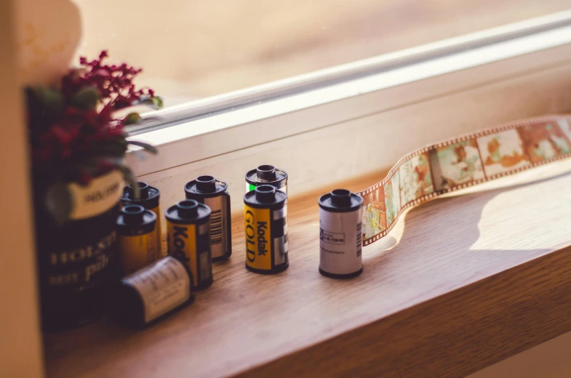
How far is it from the potted plant at (80, 184) over to the film canister lid at (188, 211)? I need it in cm. Round it. Digits only.
9
Camera distance of the white film canister at (340, 234)? I need it in cm. Round it. Digits only.
54
what is distance between the white film canister at (340, 234) and the spot at (568, 263)
I need it in cm. Round it. Digits only.
15
Which of the potted plant and the black canister with yellow stripe at (266, 230) is at the front, depth-wise?
potted plant
What's the length of the vector from the spot at (248, 98) to the black canister with yellow stripe at (266, 230)? I need it in cm. Round it. Digits only.
13
Range to the film canister lid at (188, 211)? I need it in cm. Round it. Digits only.
52
Give the depth of the spot at (253, 12) relative to the camera. I need it in cm. Round it. Digits only.
63
